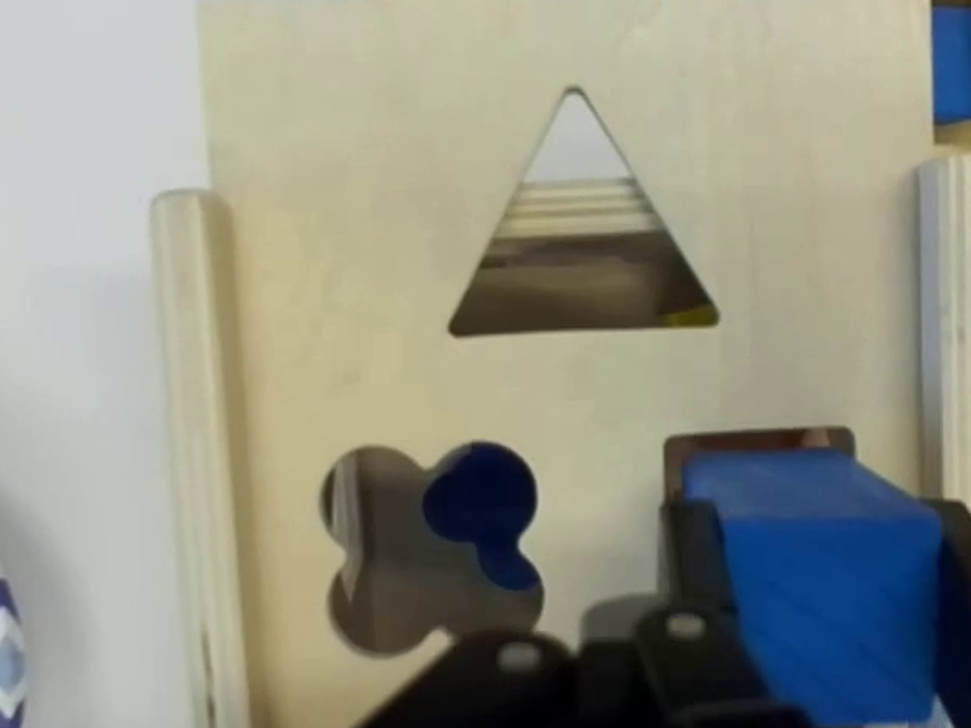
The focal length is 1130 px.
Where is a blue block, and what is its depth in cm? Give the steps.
Pixel: (956, 22)
Edges: (957, 6), (957, 121)
Apparent span = 121 - 6 = 115 px
Physical span ≈ 2.9 cm
Depth = focal length · physical span / apparent span = 1130 · 2.9 / 115 = 28.5 cm
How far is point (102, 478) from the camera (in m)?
0.325
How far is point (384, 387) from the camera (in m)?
0.197
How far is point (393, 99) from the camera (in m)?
0.195
